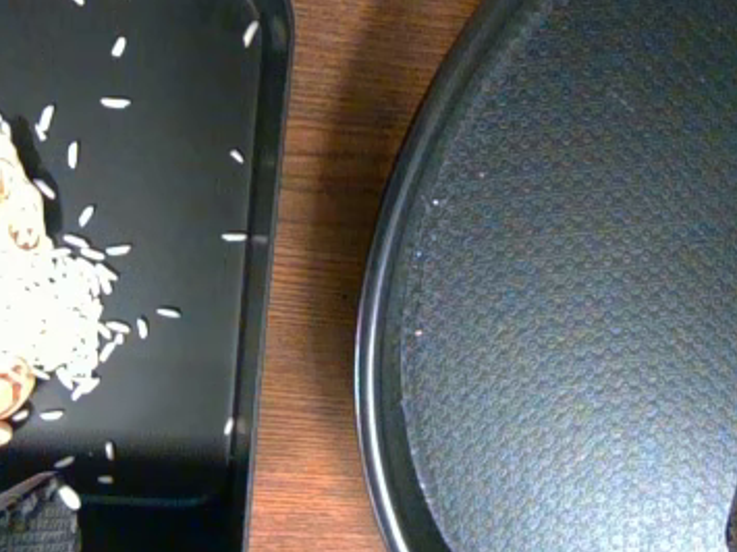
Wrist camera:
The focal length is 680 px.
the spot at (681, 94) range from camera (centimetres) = 20.1
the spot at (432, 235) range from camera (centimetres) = 20.9
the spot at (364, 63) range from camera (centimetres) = 19.6
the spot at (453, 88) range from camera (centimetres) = 17.9
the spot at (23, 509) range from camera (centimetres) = 8.6
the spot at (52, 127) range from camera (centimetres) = 19.3
